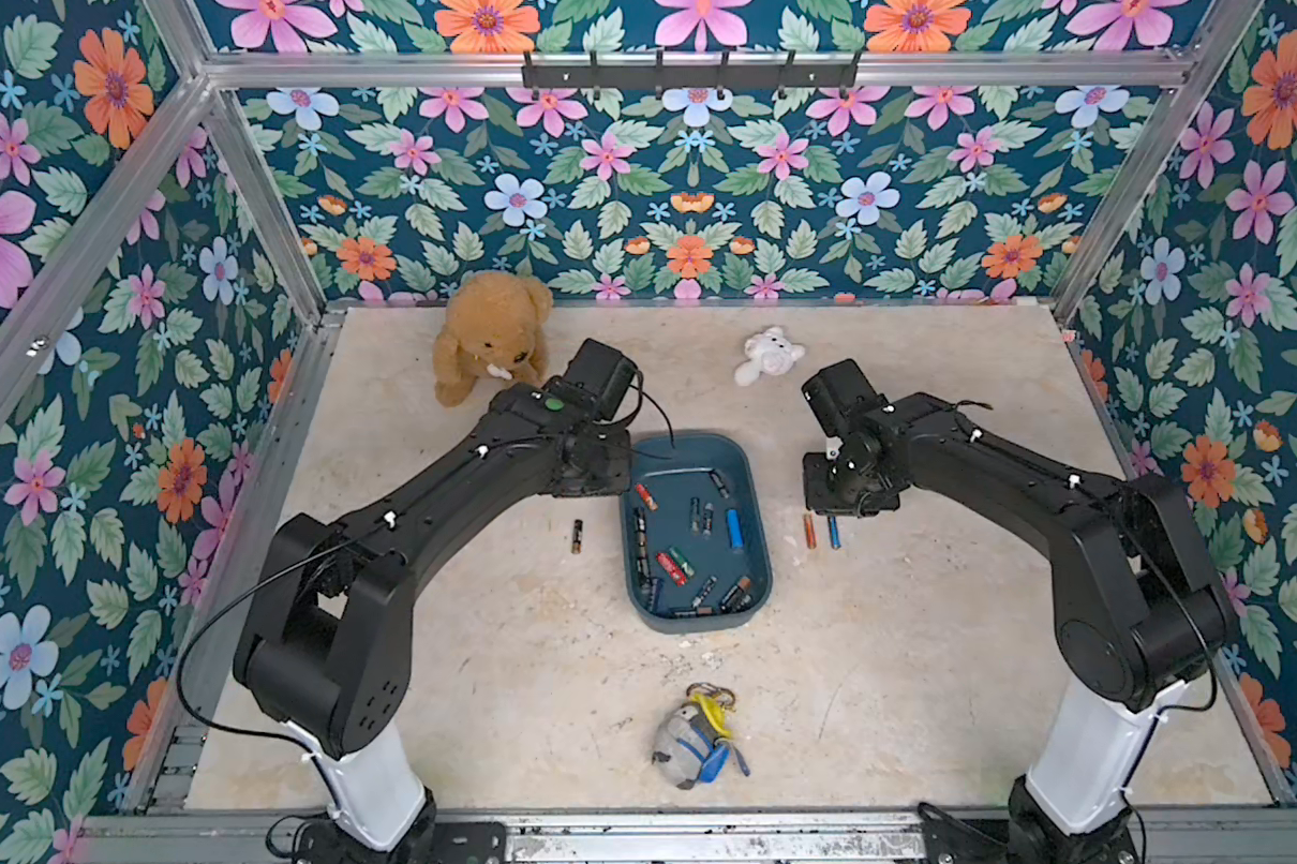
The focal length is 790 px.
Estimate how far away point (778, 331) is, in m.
1.152
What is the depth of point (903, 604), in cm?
92.7
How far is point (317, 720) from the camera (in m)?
0.470
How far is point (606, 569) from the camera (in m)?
0.952
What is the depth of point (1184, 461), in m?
1.003
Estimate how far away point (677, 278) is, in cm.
123.5
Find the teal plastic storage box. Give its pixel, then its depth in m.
(696, 518), 0.982 m
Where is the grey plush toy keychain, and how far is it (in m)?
(692, 746), 0.778 m
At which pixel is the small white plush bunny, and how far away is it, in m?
(768, 352), 1.120 m
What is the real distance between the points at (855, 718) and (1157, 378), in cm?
62.5
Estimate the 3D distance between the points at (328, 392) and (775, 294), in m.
0.693
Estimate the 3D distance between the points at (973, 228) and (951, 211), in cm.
5.0
